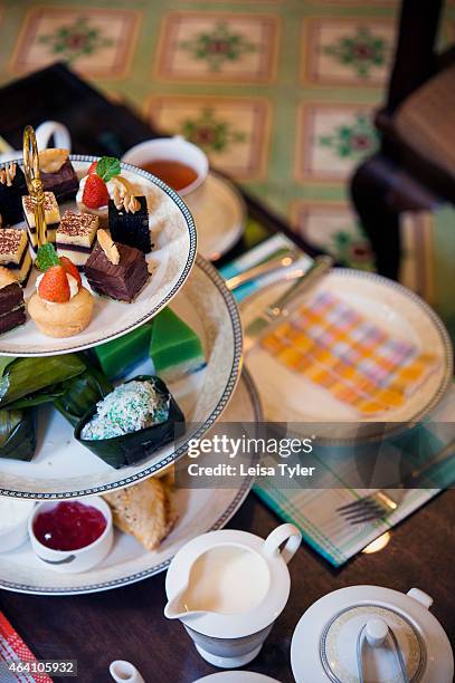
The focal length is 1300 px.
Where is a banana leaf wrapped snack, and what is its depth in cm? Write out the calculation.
Pixel: (131, 422)
Opposite edges: (86, 446), (173, 398)
Apparent size = √((173 − 86)² + (446 − 398)²) = 99 px
True size ≈ 6.7 cm
Distance from the camera = focal length × true size / apparent size = 1300 × 6.7 / 99 = 88.0 cm
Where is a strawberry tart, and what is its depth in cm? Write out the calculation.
Pixel: (59, 297)
Opposite edges: (49, 243), (67, 336)
Apparent size = √((67 − 49)² + (336 − 243)²) = 95 px
True size ≈ 6.1 cm
Distance from the camera = focal length × true size / apparent size = 1300 × 6.1 / 95 = 83.5 cm
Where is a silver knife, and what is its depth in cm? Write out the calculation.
Pixel: (284, 304)
Opposite edges: (244, 353), (330, 257)
Apparent size = √((330 − 244)² + (353 − 257)²) = 129 px
True size ≈ 11.1 cm
Distance from the camera = focal length × true size / apparent size = 1300 × 11.1 / 129 = 111.9 cm
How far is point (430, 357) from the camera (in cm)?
107.6
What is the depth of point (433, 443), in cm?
100.6
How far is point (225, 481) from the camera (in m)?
0.98
